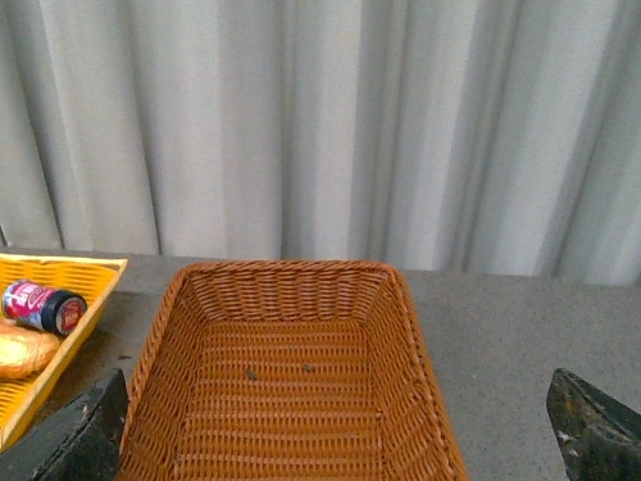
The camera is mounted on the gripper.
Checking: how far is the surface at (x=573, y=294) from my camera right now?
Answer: ~66.3cm
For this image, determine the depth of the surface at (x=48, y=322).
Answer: ~49.3cm
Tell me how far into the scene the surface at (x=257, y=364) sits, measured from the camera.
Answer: ~48.8cm
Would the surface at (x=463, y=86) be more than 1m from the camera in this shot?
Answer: no
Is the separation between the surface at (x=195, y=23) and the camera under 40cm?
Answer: no
